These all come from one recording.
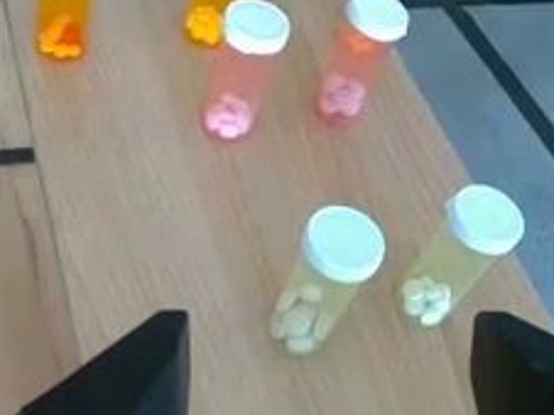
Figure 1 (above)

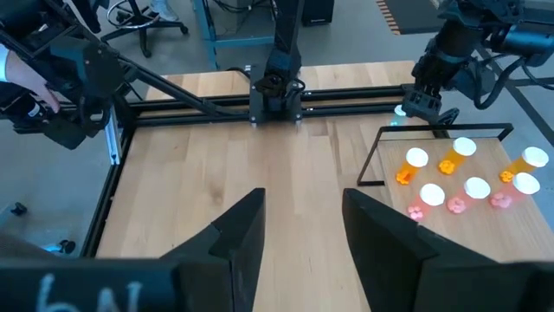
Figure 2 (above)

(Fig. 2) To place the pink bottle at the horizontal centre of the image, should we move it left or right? left
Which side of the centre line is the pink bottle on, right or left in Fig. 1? right
